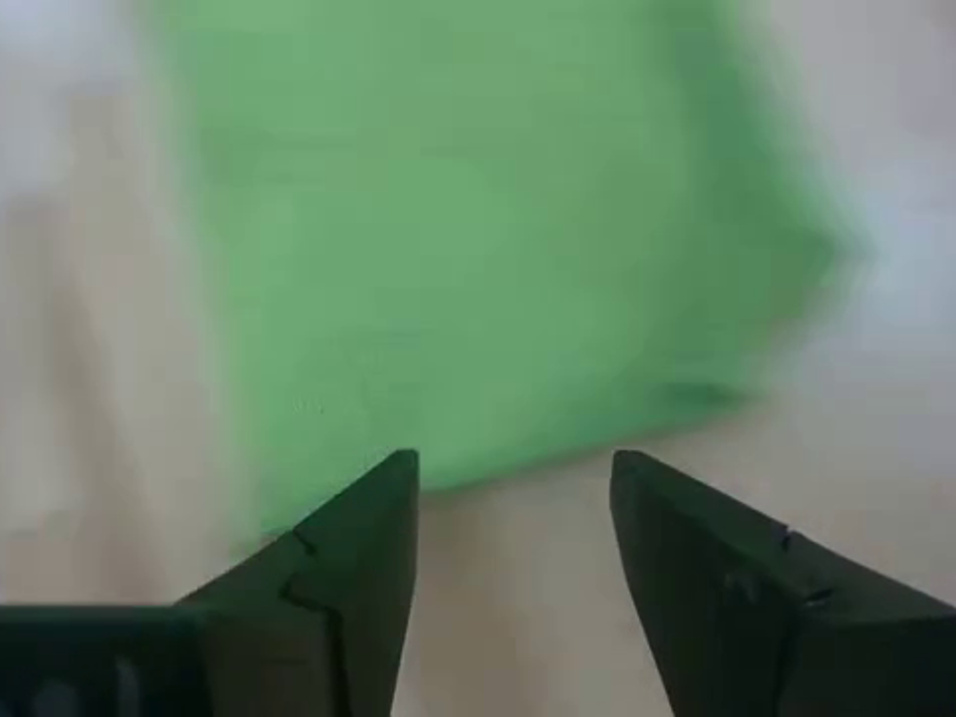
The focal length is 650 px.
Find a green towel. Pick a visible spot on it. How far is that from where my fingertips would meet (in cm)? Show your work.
Where the fingertips would meet: pixel (515, 472), depth ~ 10.9 cm
Green towel: pixel (516, 230), depth ~ 16.2 cm
Ahead = object depth - fingertip depth = 16.2 - 10.9 = 5.3 cm
Right of the fingertips ~ 0.5 cm
Down from the fingertips ~ -5.2 cm
Straight-line distance = sqrt(ahead**2 + right**2 + down**2) = sqrt(5.3**2 + 0.5**2 + (-5.2)**2) = 7.4 cm
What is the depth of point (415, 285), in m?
0.170
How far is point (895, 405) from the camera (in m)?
0.128
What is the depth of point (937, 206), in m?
0.129
